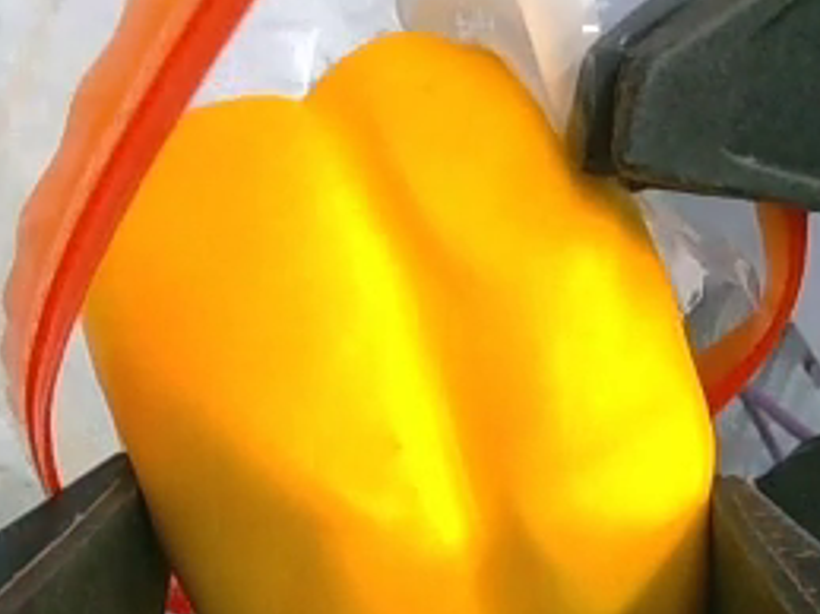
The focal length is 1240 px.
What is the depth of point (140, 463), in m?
0.130
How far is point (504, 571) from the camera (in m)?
0.125
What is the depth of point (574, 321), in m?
0.129
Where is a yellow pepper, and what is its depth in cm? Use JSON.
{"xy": [387, 343], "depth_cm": 12.6}
